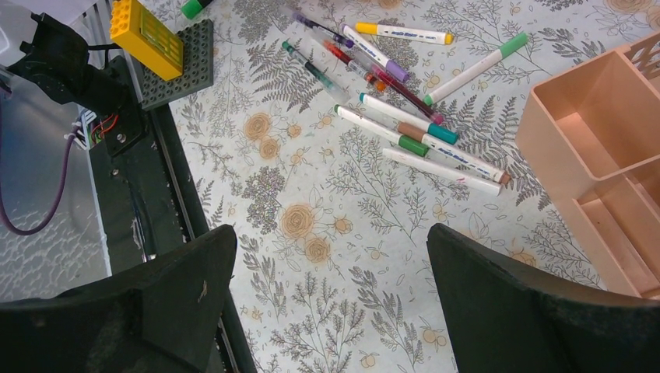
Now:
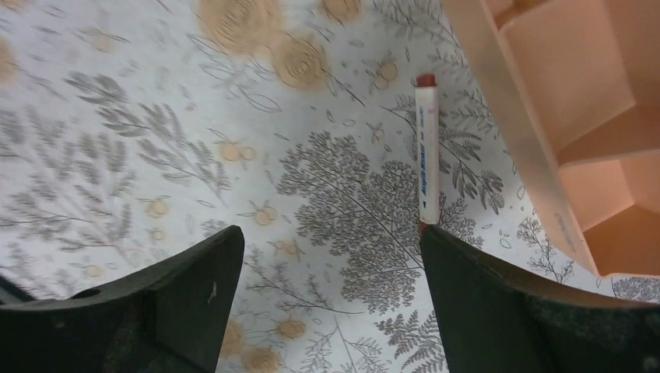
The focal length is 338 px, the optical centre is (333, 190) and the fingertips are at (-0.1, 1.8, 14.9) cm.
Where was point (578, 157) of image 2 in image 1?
out of view
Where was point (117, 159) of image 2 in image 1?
[356, 319]
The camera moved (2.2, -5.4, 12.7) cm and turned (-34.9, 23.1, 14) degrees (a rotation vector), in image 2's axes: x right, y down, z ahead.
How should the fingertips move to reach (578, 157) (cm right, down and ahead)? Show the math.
Same point in image 1: out of view, so can't triangulate
Depth by eye ≈ 17.6 cm
Right of the camera ≈ 13.0 cm
Down from the camera ≈ -1.7 cm
Offset = (right, down, depth) − fingertips = (13.0, -1.7, 17.6) − (-0.1, 1.8, 14.9) = (13.1, -3.5, 2.7) cm
Between the fingers? no
